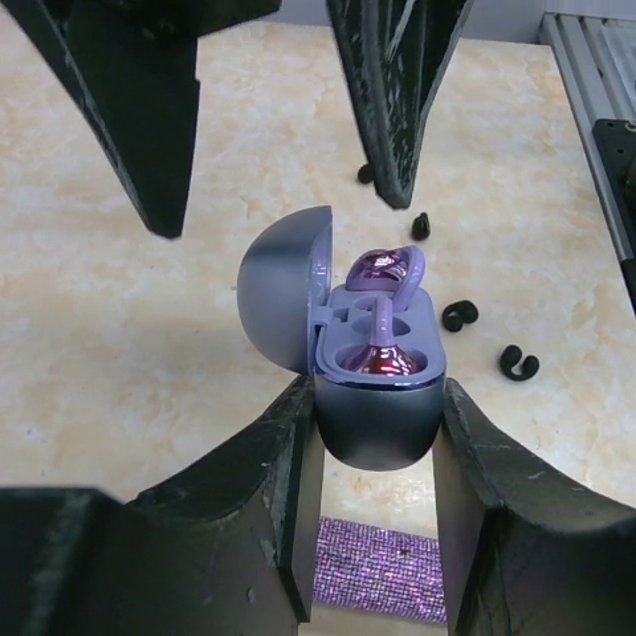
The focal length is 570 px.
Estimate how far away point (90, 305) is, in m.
0.40
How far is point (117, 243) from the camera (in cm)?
43.5
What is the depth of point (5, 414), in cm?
35.0
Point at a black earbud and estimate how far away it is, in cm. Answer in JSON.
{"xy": [513, 354], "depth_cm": 39.3}
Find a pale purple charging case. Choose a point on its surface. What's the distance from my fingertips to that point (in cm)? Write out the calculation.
Where the fingertips would meet: pixel (376, 392), depth: about 14.9 cm
Pale purple charging case: pixel (306, 318), depth: about 12.0 cm
Ahead = object depth - fingertip depth = 12.0 - 14.9 = -2.9 cm
Right of the fingertips: about -1.5 cm
Down from the fingertips: about -1.9 cm
Straight-line distance = sqrt(ahead^2 + right^2 + down^2) = sqrt((-2.9)^2 + (-1.5)^2 + (-1.9)^2) = 3.8 cm
